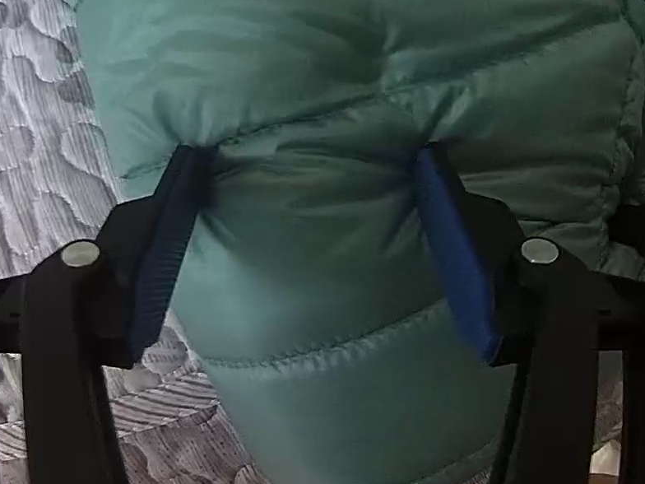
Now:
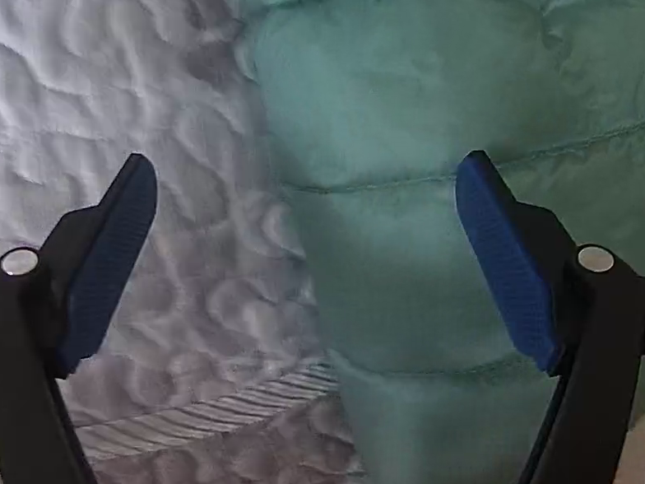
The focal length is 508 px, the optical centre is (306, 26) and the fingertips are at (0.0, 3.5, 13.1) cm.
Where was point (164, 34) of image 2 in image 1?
[42, 75]
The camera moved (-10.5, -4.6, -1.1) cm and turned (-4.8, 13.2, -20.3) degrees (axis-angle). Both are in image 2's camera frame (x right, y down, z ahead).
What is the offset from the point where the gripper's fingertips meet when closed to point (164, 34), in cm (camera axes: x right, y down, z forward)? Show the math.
Match in image 1: (42, 75)
Lens distortion: too large to triangulate
Depth ≈ 18.1 cm
Right of the camera = (x - centre x) · depth / focal length = (164 - 306) · 18.1 / 508 = -5.1 cm
Down from the camera = (y - centre y) · depth / focal length = (34 - 26) · 18.1 / 508 = 0.3 cm
From the fingertips = (right, down, depth) - fingertips = (-5.1, 0.3, 18.1) - (0.0, 3.5, 13.1) = (-5.1, -3.2, 5.0) cm
Between the fingers? no
